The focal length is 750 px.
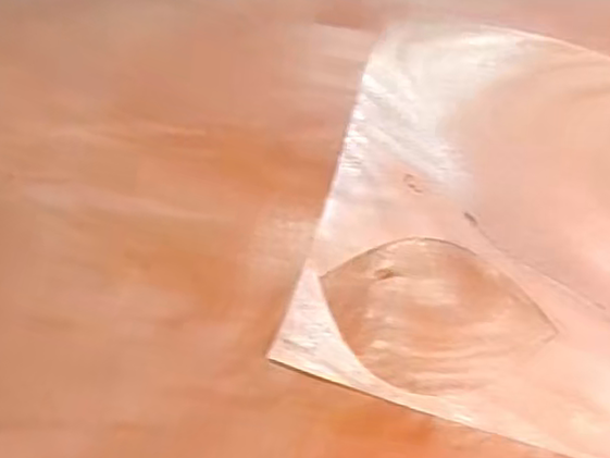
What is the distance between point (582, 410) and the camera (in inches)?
20.63

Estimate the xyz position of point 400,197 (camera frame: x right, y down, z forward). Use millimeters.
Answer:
(76, -25, 590)

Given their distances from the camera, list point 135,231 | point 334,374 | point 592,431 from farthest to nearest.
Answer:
point 135,231 > point 334,374 > point 592,431

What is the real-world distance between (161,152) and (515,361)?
0.326 m

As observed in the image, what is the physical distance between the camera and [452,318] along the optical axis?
56.7 centimetres

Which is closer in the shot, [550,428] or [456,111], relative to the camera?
[550,428]

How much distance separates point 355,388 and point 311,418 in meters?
0.039

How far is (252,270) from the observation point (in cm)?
60.5

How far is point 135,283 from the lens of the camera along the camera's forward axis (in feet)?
2.062

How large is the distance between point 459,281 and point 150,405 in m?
0.262

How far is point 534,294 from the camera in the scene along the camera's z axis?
21.85 inches

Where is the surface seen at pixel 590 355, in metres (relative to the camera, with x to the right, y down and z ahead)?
(0.215, 0.095, 0.535)

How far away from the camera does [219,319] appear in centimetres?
60.8

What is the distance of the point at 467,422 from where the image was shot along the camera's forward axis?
540mm

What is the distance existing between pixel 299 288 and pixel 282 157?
0.107 metres

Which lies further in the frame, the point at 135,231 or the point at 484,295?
the point at 135,231

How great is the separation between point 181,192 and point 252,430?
197 millimetres

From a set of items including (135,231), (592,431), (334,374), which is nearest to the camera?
(592,431)

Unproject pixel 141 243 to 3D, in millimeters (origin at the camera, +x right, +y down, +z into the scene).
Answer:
(-128, 12, 632)

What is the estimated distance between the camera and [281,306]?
23.48 inches

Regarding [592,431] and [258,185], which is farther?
[258,185]

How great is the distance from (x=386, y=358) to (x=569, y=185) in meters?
0.196

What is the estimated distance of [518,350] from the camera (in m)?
0.547
